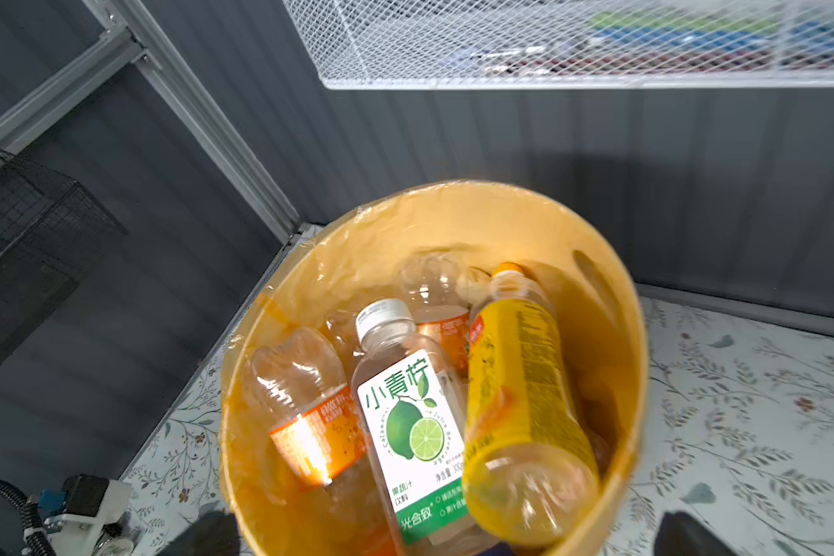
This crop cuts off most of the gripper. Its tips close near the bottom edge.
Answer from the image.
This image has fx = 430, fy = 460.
Operator: Teleop here — fingers closer to the orange label at (307, 421) or the yellow-labelled bottle at (520, 406)? Answer in JSON.
Robot: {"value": "yellow-labelled bottle"}
Operator: Along the approach vector, what's the offset from the TCP to the lime label at (414, 440) in cm? Roughly is fine. Answer in JSON.
Robot: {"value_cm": 15}
Operator: How far must I translate sideways so my jaws align with the lime label at (414, 440) in cm? Roughly is fine. Answer in JSON. Use signs: + is left.
Robot: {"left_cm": 2}
